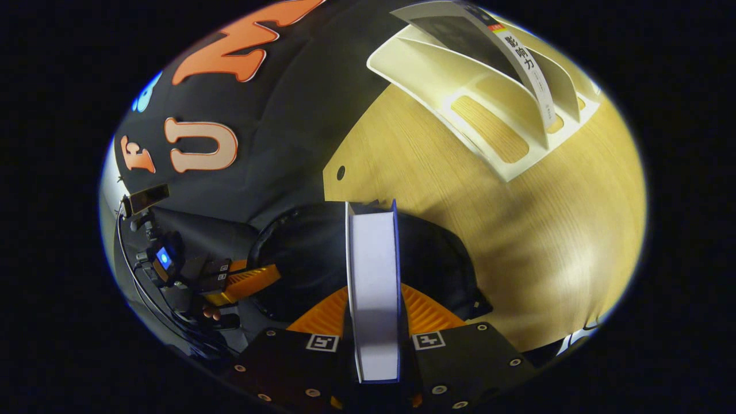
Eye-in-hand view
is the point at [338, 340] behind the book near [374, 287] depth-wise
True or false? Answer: false
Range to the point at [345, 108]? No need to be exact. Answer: 51 cm
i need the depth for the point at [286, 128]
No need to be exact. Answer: 51 cm
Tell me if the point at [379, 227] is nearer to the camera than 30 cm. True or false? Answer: true
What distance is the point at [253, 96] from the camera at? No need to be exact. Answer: 34 cm
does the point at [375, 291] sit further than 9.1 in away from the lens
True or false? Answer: false
